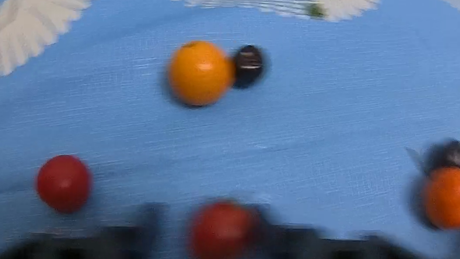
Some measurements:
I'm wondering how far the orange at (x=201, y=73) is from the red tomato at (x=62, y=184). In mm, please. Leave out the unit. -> 98
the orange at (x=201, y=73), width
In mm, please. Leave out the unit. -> 38
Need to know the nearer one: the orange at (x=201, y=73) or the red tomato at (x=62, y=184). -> red tomato
